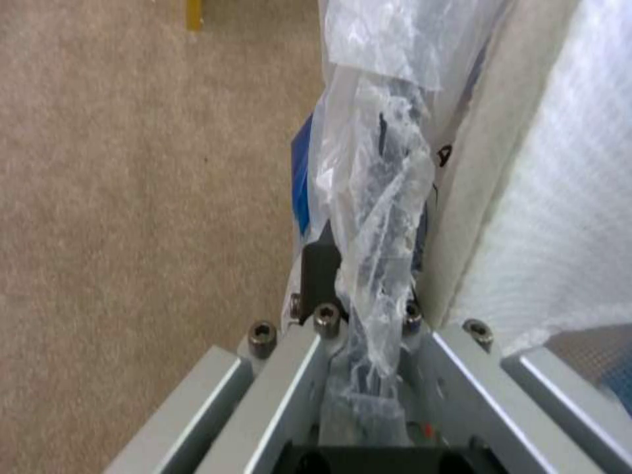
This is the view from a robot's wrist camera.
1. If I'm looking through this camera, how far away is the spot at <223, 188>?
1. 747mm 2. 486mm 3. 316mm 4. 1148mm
2
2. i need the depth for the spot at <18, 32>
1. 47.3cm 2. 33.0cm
1
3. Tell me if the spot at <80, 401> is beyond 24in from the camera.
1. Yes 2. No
2
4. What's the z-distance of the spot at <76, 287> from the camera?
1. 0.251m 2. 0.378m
2
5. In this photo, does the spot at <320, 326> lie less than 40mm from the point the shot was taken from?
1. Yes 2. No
2
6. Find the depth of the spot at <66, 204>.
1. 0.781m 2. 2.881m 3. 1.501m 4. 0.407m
4
